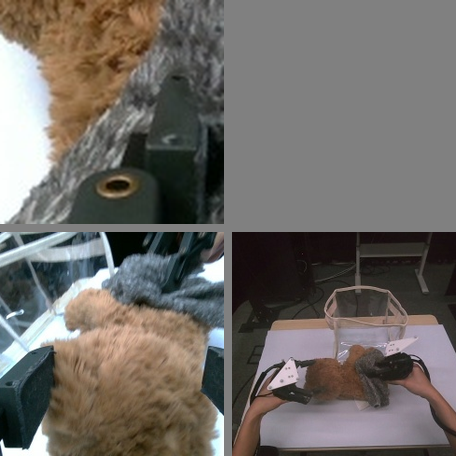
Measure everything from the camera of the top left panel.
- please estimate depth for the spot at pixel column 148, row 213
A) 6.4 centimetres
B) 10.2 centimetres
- A
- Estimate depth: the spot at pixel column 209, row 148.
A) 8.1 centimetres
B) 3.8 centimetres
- A
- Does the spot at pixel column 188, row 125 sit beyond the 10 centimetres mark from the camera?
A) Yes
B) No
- B
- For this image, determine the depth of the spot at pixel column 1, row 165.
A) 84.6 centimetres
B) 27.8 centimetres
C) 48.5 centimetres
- B
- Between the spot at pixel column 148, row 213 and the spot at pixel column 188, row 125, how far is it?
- 1.9 centimetres
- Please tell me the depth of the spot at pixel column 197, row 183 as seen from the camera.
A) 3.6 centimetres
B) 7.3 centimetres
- B
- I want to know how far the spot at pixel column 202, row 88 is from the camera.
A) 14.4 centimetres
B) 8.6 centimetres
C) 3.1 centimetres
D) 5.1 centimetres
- B
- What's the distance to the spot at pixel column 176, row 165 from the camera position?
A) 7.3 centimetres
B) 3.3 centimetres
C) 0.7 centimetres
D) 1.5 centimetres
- A
